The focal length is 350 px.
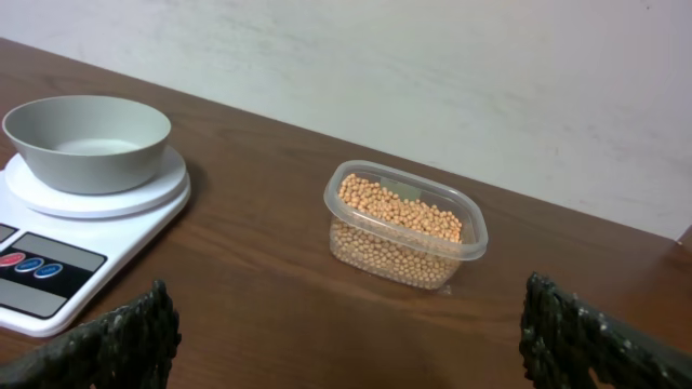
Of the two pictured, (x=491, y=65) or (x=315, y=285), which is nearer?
(x=315, y=285)

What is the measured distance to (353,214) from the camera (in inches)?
12.13

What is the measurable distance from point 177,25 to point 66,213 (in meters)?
0.41

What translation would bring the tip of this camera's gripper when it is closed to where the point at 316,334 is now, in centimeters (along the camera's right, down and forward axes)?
(-2.1, 7.9, 18.5)

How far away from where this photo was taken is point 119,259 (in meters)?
0.27

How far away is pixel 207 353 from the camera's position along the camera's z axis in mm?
247

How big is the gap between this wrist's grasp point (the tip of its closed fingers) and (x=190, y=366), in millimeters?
195

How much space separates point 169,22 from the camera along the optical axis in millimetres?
563

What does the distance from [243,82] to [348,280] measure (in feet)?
1.35

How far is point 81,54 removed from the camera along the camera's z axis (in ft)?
2.00

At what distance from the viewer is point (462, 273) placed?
0.39 m

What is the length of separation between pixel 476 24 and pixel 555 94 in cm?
16.8

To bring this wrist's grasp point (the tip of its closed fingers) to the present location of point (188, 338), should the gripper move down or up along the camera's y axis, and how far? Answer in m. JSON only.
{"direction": "down", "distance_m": 0.071}

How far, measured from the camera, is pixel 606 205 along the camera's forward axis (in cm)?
62.2

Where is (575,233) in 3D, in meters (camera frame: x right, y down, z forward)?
(0.358, 0.063, 0.534)

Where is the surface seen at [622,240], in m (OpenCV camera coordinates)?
(0.447, 0.076, 0.556)

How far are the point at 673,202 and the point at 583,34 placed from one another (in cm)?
34.9

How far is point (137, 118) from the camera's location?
1.147 feet

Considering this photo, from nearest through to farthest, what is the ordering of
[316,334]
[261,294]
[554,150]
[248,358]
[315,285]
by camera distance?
[248,358], [316,334], [261,294], [315,285], [554,150]

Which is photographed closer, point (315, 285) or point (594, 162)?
point (315, 285)

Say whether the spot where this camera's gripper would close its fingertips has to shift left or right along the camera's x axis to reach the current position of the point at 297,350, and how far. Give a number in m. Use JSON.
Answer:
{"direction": "left", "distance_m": 0.034}

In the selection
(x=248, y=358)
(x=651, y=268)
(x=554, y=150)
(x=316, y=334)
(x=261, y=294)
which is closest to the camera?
(x=248, y=358)

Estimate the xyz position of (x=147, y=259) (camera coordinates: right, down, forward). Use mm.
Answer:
(-170, 59, 304)

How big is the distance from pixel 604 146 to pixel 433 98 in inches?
11.57

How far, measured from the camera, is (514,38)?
1.678 ft

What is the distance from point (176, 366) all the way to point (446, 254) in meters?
0.22
